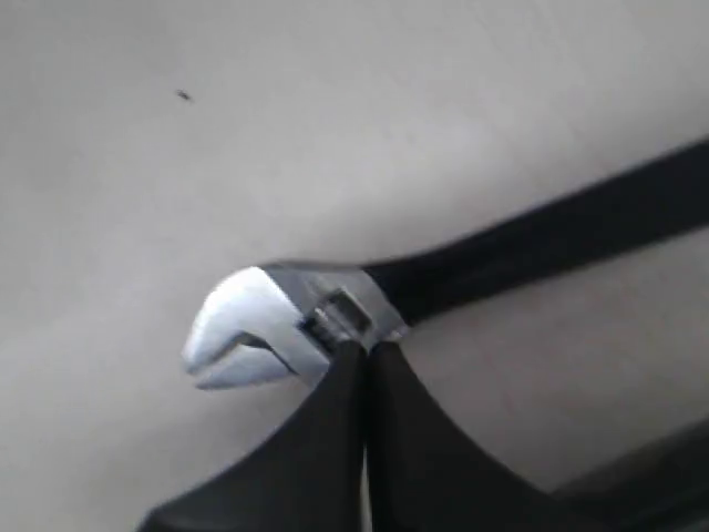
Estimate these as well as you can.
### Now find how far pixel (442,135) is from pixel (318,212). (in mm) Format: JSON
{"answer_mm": 42}

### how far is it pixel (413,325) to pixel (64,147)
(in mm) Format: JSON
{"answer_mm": 118}

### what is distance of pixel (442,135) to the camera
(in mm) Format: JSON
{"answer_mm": 157}

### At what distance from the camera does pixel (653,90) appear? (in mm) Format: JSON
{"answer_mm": 152}

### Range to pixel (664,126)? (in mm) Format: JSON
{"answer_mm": 151}

